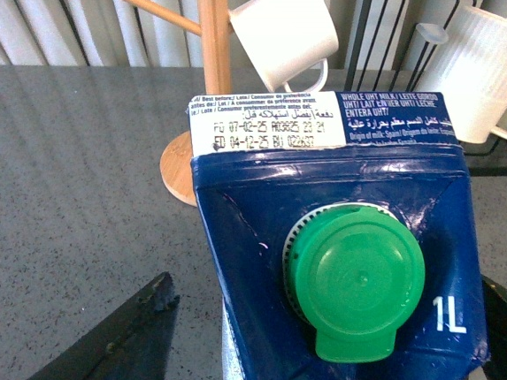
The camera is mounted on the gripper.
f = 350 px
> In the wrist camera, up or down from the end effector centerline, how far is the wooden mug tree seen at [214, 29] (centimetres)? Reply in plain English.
It's 5.1 centimeters up.
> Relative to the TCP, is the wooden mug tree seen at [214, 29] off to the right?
No.
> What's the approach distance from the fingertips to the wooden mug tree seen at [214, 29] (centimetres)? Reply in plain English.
Roughly 21.4 centimeters ahead of the tips.
